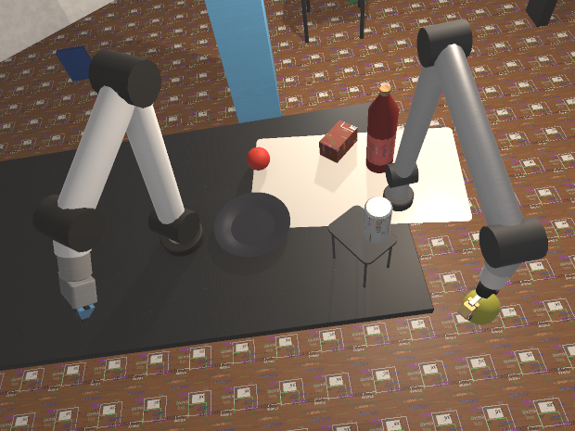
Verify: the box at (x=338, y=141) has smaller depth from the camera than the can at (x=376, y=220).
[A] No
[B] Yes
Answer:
A
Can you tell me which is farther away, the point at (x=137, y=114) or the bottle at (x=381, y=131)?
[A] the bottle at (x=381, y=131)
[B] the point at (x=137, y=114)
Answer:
A
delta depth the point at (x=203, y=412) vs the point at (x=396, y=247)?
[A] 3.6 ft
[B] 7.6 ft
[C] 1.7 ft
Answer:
C
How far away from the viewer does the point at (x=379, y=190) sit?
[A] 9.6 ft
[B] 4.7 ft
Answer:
B
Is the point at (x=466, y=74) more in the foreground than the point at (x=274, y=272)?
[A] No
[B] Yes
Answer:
B
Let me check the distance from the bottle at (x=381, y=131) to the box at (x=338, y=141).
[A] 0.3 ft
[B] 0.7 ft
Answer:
B
